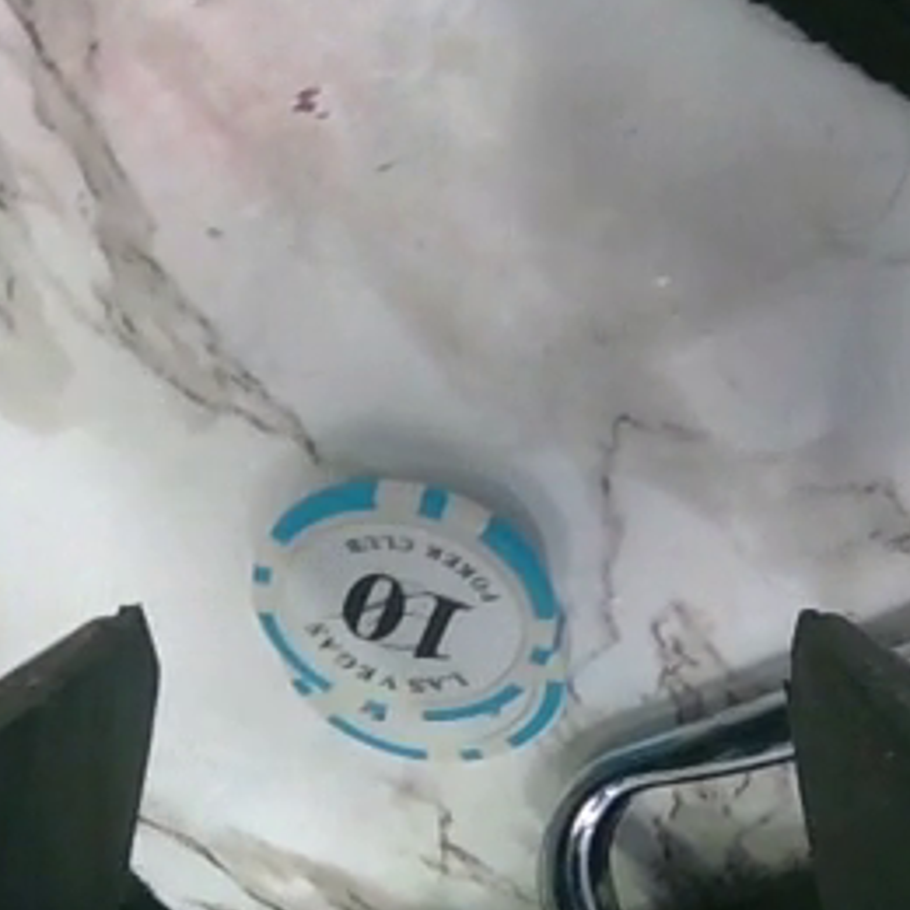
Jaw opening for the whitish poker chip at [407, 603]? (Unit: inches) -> Around 1.6 inches, I'd say.
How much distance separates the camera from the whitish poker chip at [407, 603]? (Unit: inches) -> Maybe 7.1 inches.
